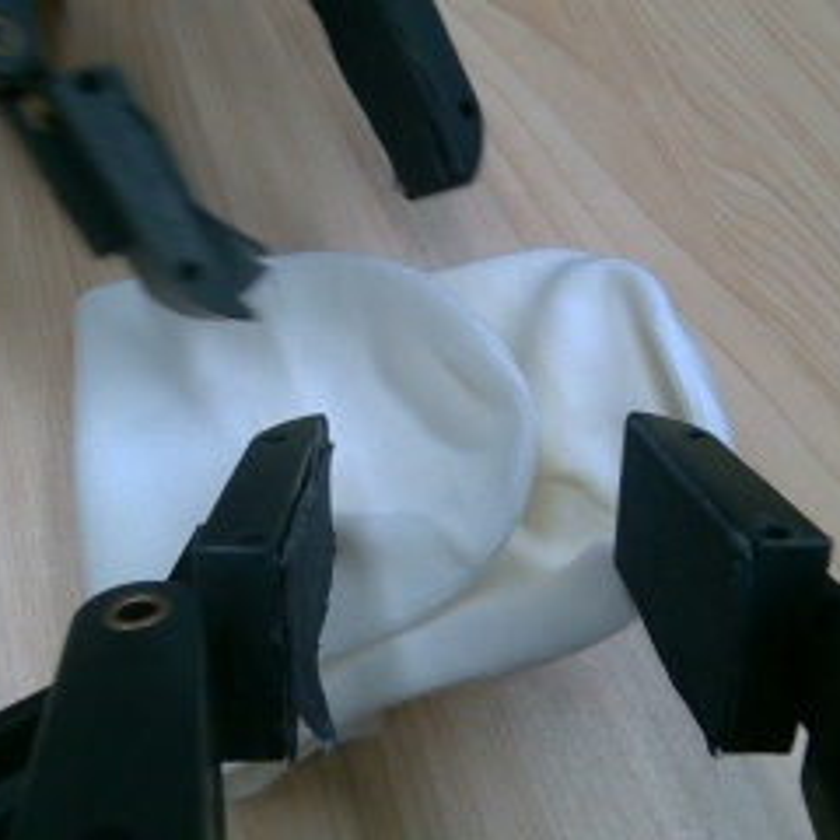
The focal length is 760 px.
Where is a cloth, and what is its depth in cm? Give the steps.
Location: (474, 369)
Opposite edges: (398, 264), (410, 694)
Size in pixels = √((410 − 398)² + (694 − 264)²) = 430 px
Physical size ≈ 6.1 cm
Depth = focal length × physical size ÷ size in pixels = 760 × 6.1 ÷ 430 = 10.8 cm
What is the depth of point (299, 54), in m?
0.197
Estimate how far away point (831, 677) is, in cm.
6.5
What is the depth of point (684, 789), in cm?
13.1
